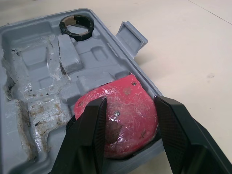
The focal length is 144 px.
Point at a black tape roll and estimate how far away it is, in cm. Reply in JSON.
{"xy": [76, 35], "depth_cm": 17.3}
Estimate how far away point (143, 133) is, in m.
0.095
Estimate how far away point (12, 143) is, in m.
0.098
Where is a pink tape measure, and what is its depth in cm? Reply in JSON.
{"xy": [119, 109], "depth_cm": 10.5}
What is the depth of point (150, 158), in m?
0.088
